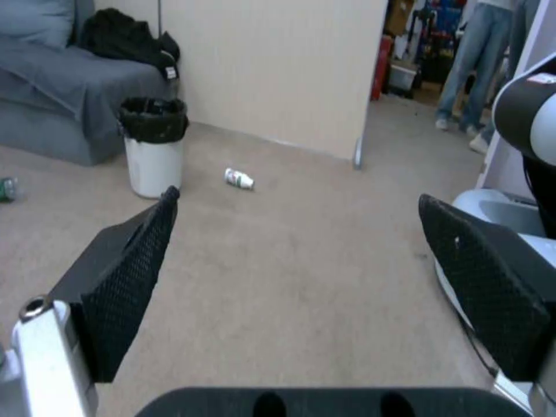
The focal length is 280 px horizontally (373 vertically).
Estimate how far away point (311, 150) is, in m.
1.854
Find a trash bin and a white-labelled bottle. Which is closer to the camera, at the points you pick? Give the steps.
Trash bin: pixel (154, 145), depth ≈ 104.3 cm
White-labelled bottle: pixel (238, 179), depth ≈ 129.3 cm
Compare the depths: 104.3 < 129.3
Answer: trash bin
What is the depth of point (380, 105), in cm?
352.8
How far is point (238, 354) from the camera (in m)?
0.673
